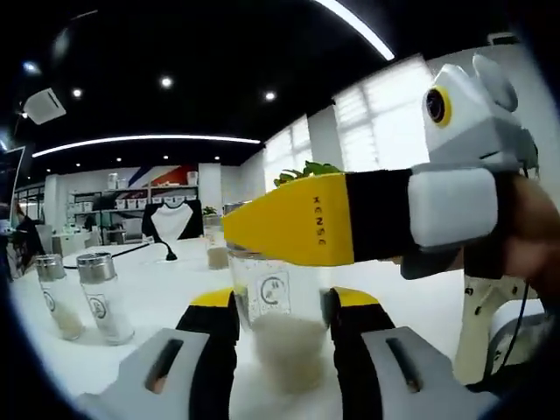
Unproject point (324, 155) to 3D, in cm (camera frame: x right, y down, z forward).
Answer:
(63.6, -89.1, 292.8)

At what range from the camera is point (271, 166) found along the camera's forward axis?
4.34 metres

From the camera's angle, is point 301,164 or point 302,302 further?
point 301,164

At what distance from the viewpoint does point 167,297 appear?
21.9 centimetres

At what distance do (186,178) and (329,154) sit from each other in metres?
4.05

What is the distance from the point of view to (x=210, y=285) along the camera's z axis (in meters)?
0.28

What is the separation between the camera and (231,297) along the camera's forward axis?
96 millimetres

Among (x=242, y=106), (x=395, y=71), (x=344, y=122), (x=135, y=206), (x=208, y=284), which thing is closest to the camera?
(x=208, y=284)

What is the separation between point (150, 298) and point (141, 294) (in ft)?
0.11

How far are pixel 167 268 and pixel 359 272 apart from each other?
44.1cm

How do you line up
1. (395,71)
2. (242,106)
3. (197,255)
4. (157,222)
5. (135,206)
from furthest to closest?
(135,206) → (242,106) → (395,71) → (157,222) → (197,255)

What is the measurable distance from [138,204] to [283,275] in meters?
5.38

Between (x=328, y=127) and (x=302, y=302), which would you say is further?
(x=328, y=127)

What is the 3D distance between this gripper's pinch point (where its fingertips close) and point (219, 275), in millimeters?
273

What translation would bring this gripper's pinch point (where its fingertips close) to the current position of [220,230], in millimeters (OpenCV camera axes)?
(-141, -3, 265)

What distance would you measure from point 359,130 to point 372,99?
21.19 inches

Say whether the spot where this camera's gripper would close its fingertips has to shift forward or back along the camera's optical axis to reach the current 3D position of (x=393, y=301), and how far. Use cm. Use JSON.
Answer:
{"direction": "forward", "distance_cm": 4.7}

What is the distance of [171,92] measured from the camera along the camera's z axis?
2183 mm

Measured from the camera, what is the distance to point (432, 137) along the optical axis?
89 millimetres

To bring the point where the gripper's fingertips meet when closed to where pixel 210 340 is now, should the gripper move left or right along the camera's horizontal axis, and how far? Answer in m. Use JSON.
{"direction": "left", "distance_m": 0.028}

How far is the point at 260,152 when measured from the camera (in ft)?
15.54

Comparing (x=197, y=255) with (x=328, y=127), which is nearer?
(x=197, y=255)

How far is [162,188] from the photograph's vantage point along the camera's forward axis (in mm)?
4196

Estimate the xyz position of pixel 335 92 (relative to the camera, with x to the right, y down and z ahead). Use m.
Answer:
(0.836, -1.962, 2.572)

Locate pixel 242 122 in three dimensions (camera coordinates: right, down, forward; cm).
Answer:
(-96.5, -194.5, 372.6)

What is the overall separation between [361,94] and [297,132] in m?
1.58

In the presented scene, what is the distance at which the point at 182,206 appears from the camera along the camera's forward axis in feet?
3.71
